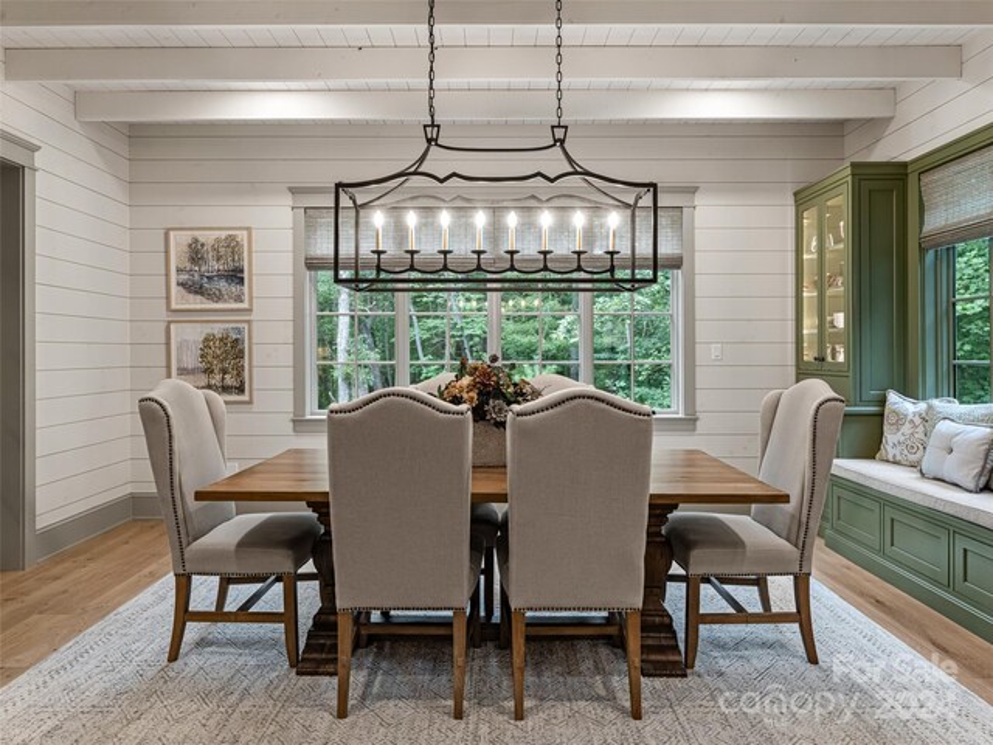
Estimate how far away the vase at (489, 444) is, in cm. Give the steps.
Edge pixels: (487, 422), (487, 467)
Physical size ≈ 18.5 cm
Size in the image = 467 − 422 = 45 px
Focal length ≈ 730 px
Depth = focal length × physical size / size in the image = 730 × 18.5 / 45 = 300.1 cm
